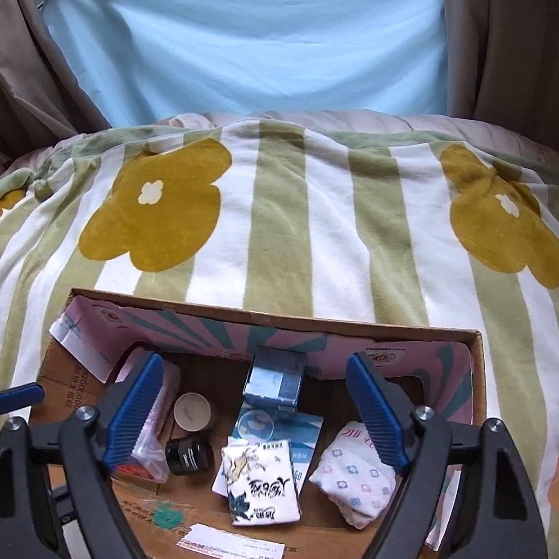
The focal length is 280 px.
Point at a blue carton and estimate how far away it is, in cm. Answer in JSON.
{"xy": [275, 376], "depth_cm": 18.5}
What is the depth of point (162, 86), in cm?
64.9
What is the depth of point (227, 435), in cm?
21.9
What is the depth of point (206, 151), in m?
0.41
